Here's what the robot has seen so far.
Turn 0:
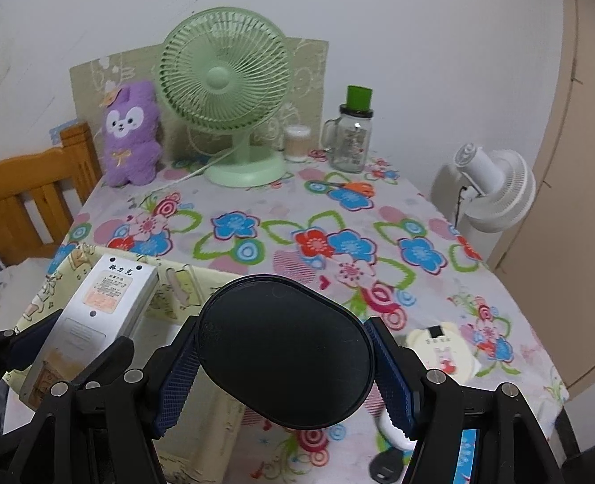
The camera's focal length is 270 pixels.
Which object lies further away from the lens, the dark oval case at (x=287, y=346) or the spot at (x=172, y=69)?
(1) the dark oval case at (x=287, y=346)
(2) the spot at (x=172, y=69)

2

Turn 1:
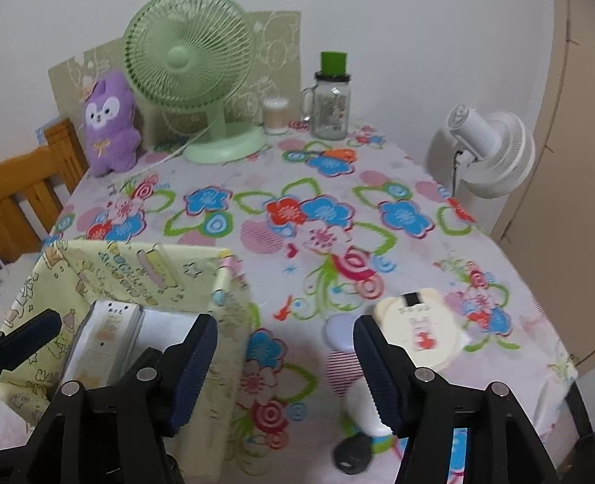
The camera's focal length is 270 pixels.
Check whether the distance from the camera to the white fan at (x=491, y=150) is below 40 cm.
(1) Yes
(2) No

2

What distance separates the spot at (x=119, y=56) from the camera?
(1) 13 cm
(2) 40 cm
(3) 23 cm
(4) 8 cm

2

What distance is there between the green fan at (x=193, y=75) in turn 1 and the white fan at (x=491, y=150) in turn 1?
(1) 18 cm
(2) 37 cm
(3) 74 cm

3

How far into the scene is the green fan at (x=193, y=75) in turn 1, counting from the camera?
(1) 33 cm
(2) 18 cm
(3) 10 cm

1

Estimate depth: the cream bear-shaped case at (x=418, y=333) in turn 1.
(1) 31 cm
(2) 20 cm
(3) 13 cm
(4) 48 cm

2

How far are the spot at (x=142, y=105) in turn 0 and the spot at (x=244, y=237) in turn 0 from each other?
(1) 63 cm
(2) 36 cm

2

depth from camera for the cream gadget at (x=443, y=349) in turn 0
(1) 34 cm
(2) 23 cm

2

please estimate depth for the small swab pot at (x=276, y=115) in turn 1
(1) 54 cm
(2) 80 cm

1

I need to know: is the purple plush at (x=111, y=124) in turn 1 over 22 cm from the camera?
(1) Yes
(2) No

1

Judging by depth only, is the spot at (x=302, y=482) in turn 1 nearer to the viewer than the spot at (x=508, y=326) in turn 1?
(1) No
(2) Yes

2

